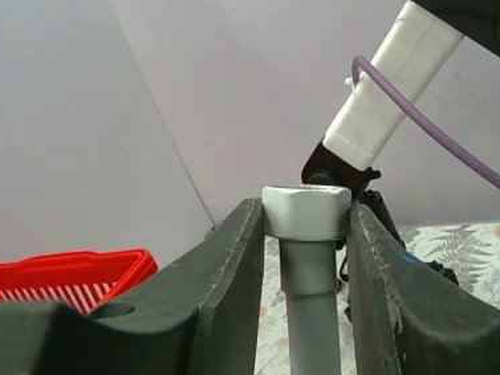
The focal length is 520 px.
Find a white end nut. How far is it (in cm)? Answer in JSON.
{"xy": [301, 212], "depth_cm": 13.2}
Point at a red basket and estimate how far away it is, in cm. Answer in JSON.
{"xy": [84, 278], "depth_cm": 59.6}
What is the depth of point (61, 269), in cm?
60.4
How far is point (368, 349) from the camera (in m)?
0.091
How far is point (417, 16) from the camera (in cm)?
42.9
